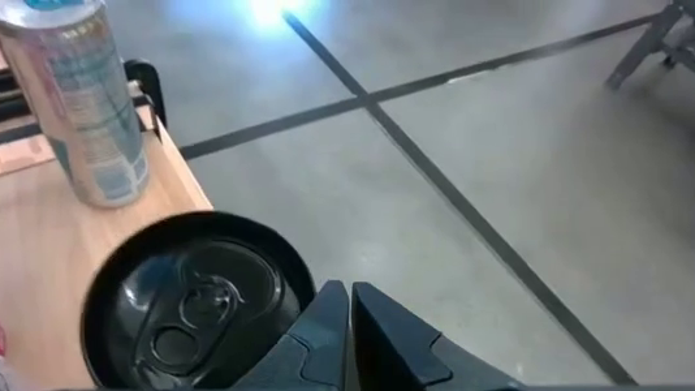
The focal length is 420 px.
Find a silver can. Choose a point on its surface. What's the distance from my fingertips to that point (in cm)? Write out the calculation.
Where the fingertips would meet: at (357, 302), depth ~ 10.9 cm
Silver can: at (51, 33), depth ~ 19.1 cm
Forward = object depth - fingertip depth = 19.1 - 10.9 = 8.2 cm
Right of the fingertips ~ -13.2 cm
Down from the fingertips ~ -10.9 cm
Distance = sqrt(forward**2 + right**2 + down**2) = sqrt(8.2**2 + (-13.2)**2 + (-10.9)**2) = 19.0 cm
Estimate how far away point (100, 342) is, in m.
0.096
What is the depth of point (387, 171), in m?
1.756
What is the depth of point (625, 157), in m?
1.995
